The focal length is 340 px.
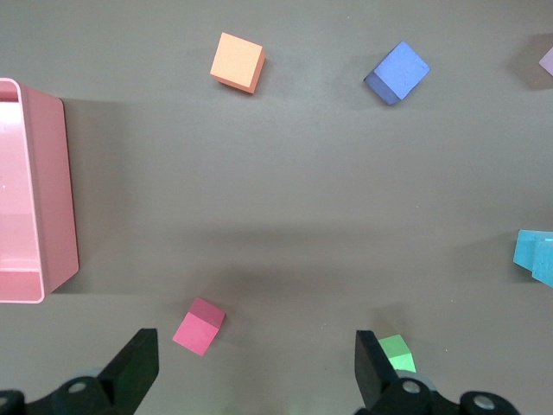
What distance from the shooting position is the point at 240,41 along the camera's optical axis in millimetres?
466

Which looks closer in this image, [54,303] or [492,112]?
[492,112]

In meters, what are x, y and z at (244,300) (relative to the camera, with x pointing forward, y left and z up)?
(0.604, 0.063, -0.161)

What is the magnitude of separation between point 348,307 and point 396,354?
0.108 metres

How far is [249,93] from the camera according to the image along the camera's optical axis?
54.1 cm

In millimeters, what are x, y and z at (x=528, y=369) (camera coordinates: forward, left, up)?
(620, -465, -295)

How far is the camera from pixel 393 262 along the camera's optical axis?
587mm

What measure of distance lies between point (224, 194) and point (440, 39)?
0.426 meters

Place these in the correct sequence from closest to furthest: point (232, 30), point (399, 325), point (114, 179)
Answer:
point (232, 30) < point (114, 179) < point (399, 325)

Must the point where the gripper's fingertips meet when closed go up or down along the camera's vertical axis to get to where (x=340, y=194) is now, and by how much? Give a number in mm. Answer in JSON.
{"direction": "up", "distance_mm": 90}

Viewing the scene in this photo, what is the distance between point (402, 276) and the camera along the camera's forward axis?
0.591 m

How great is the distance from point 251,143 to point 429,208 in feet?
1.059

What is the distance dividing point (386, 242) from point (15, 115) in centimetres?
65.7

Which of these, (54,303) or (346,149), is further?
(54,303)

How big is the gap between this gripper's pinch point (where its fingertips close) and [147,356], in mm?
51

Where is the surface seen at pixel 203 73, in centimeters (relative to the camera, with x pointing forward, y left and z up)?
(53.7, 12.2, 22.2)

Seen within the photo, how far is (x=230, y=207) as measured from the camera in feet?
1.886

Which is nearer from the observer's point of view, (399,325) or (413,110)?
(413,110)

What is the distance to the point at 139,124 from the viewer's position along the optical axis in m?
0.553

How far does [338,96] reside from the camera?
21.25 inches

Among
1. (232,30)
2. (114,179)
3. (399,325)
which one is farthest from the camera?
(399,325)

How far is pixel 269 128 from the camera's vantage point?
550mm

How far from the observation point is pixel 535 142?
1.794 ft

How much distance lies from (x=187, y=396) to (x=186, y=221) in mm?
345

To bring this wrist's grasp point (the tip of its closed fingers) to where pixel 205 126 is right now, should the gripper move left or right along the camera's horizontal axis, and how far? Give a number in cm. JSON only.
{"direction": "left", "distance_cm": 11.2}

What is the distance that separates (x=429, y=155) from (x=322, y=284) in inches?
11.27

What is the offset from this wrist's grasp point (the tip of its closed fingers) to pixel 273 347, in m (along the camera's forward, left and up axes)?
(0.456, 0.000, -0.190)
